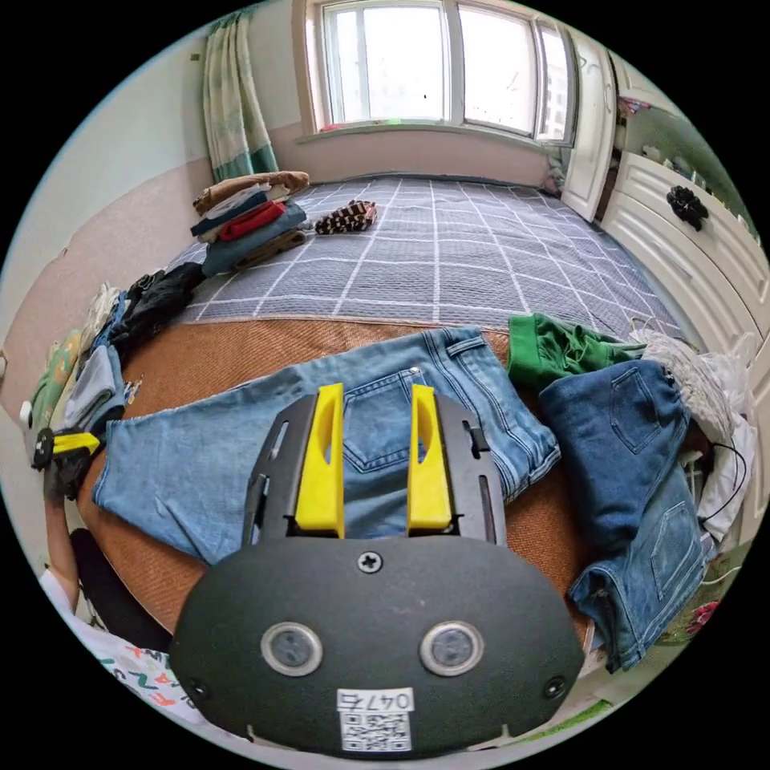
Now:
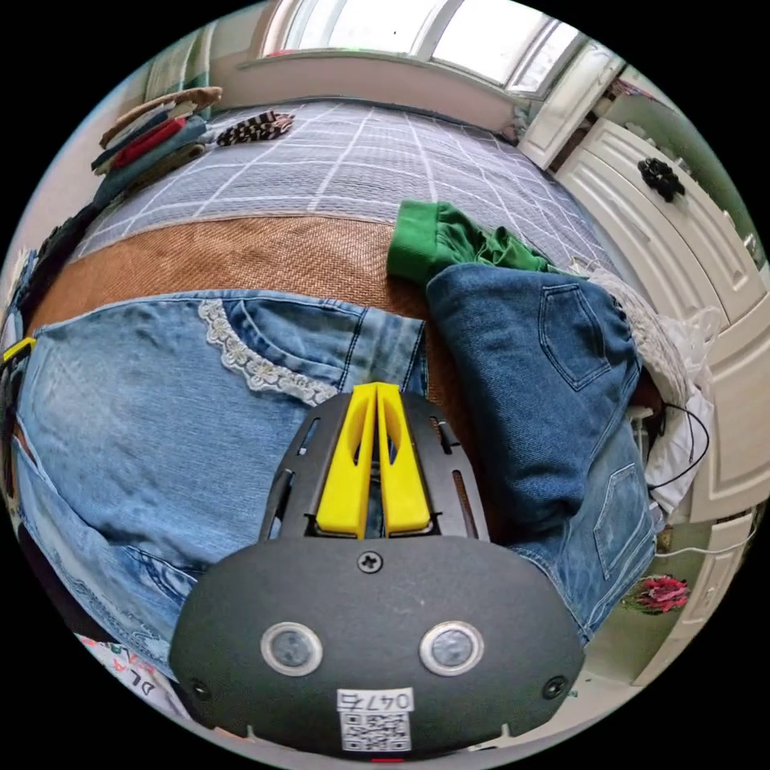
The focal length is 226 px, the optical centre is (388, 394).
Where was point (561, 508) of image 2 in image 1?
[624, 534]
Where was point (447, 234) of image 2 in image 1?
[545, 346]
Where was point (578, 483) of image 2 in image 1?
[635, 516]
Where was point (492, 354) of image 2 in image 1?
[583, 439]
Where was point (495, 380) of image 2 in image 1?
[585, 456]
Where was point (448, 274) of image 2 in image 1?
[554, 387]
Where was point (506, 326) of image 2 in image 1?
[590, 419]
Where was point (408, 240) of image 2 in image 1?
[522, 357]
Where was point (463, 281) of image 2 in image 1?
[564, 392]
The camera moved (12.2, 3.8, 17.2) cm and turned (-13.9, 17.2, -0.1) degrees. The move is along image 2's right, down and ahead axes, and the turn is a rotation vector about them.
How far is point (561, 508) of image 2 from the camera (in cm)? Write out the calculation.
In image 1: (624, 534)
Lens distortion: too large to triangulate
Estimated depth ≈ 19.9 cm
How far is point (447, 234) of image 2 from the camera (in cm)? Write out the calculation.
In image 1: (545, 346)
Lens distortion: too large to triangulate
Estimated depth ≈ 31.1 cm
